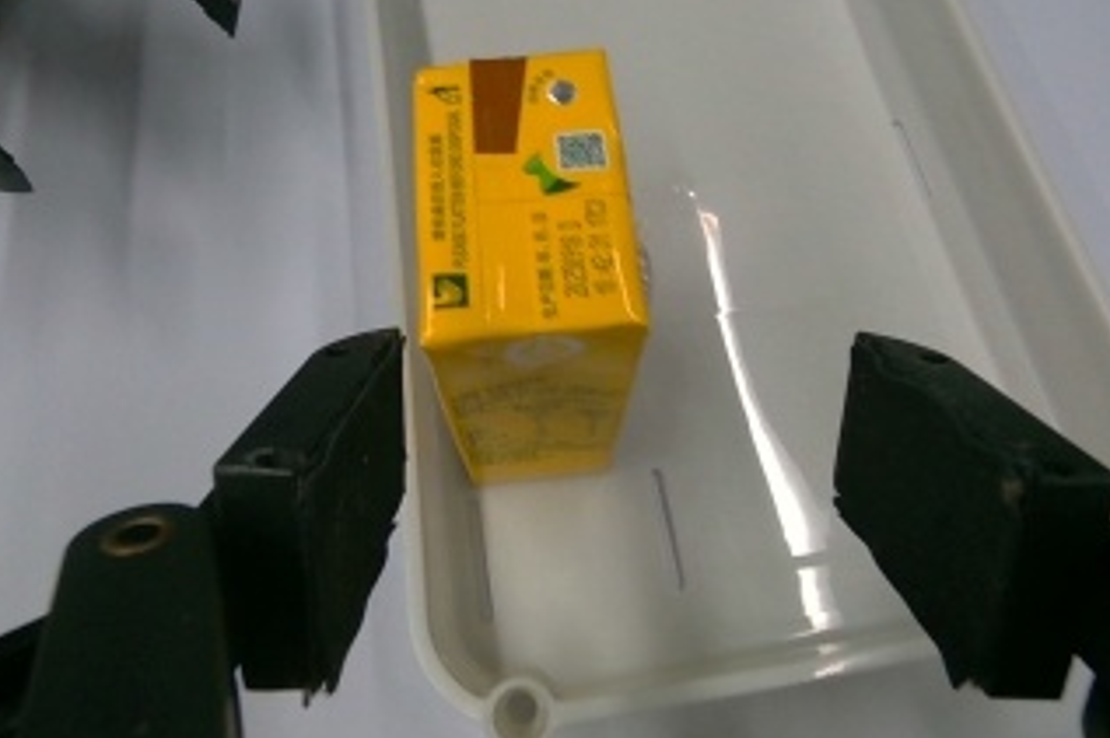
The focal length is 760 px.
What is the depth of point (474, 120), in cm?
15.2
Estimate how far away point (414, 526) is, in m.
0.188
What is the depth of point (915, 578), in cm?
8.2
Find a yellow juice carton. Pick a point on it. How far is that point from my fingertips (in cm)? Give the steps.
Where the fingertips would meet: pixel (608, 369), depth ≈ 11.2 cm
Yellow juice carton: pixel (526, 236), depth ≈ 14.1 cm
Forward = object depth - fingertip depth = 14.1 - 11.2 = 2.9 cm
Right of the fingertips ≈ -1.3 cm
Down from the fingertips ≈ -2.3 cm
Distance = √(forward² + right² + down²) = √(2.9² + (-1.3)² + (-2.3)²) = 3.9 cm
